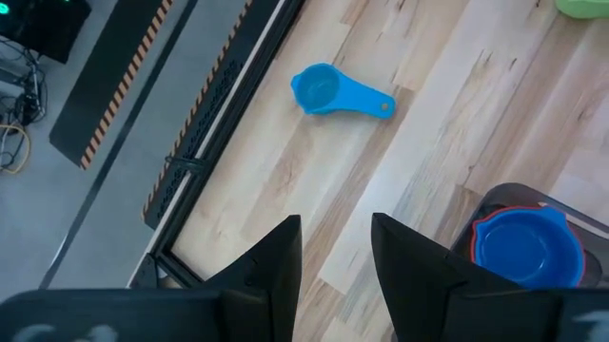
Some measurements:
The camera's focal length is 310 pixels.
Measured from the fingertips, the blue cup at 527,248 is 30 cm away.
